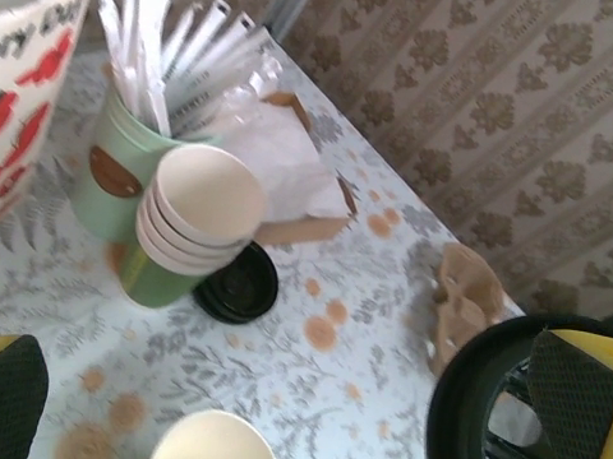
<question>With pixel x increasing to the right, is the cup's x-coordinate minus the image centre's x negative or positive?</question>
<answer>negative</answer>
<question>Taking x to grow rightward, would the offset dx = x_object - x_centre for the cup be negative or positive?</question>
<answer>negative</answer>
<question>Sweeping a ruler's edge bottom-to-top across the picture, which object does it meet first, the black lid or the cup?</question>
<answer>the black lid</answer>
